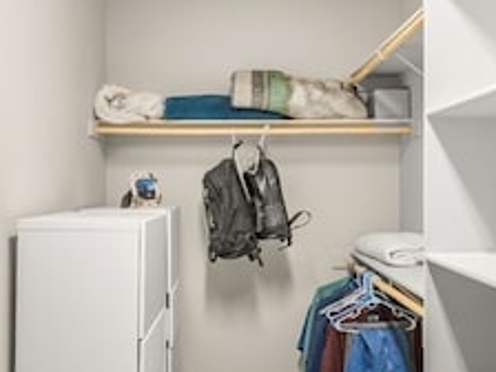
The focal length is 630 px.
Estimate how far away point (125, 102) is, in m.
3.316
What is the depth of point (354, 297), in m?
2.803
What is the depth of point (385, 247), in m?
2.902
